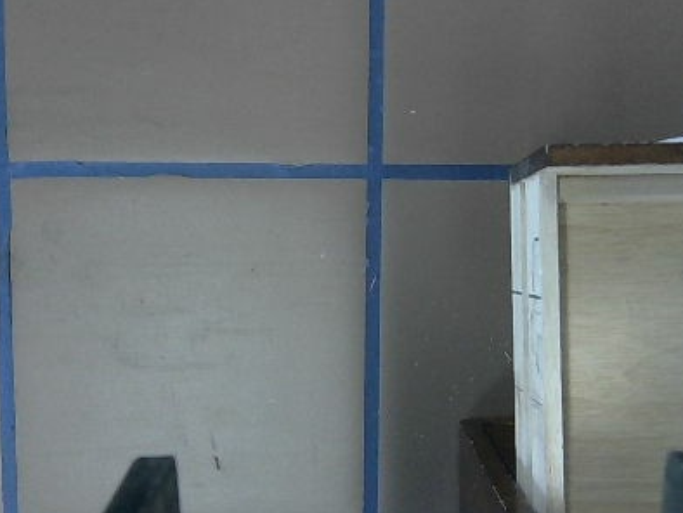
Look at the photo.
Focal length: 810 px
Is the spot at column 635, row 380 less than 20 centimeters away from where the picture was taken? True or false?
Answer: false
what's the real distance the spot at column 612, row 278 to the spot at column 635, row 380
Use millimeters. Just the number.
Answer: 52
